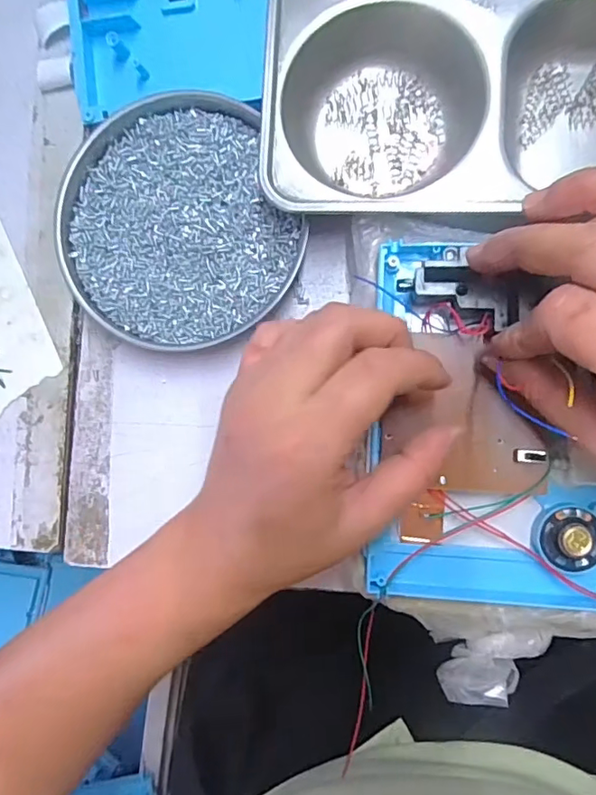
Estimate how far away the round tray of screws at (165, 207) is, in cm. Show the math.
Edges: (181, 91), (181, 353)
True size ≈ 14.3 cm
Size in pixels = 353 − 91 = 262 px
Focal length ≈ 540 px
Distance = focal length × true size ÷ size in pixels = 540 × 14.3 ÷ 262 = 29.5 cm
